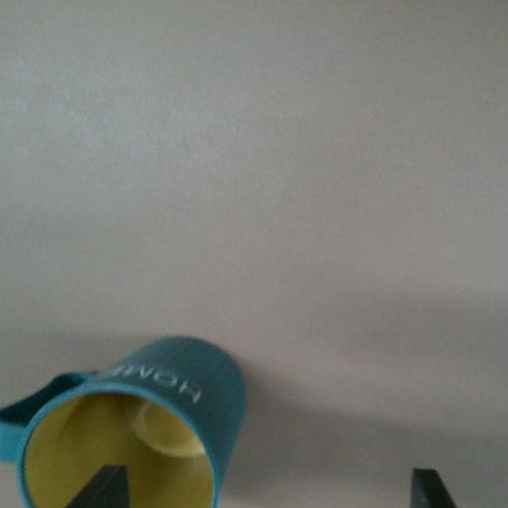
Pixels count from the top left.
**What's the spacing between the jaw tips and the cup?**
2.5 inches from the fingertips.

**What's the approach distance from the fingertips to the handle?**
2.1 inches or so.

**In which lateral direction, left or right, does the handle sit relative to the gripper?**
Left, as far as I can tell.

